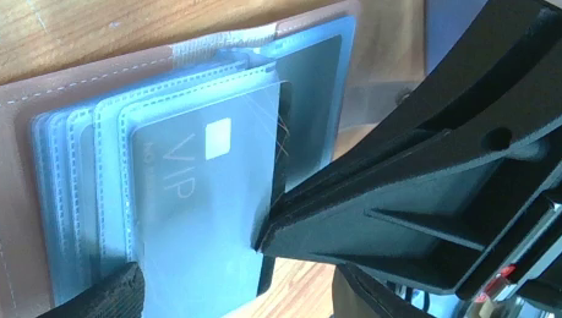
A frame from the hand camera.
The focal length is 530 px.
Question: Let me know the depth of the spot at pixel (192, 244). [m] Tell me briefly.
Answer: 0.159 meters from the camera.

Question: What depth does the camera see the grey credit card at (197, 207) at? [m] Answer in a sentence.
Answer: The grey credit card at (197, 207) sits about 0.154 meters away.

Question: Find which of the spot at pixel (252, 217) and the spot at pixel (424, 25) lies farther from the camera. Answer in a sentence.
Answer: It would be the spot at pixel (424, 25).

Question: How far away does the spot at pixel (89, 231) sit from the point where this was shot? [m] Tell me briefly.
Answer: Somewhere near 0.128 meters.

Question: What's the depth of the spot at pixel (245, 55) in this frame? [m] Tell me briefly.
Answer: About 0.160 meters from the camera.

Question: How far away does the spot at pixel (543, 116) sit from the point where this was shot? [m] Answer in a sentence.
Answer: That's 0.168 meters.

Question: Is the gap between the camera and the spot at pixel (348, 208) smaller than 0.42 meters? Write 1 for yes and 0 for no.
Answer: 1

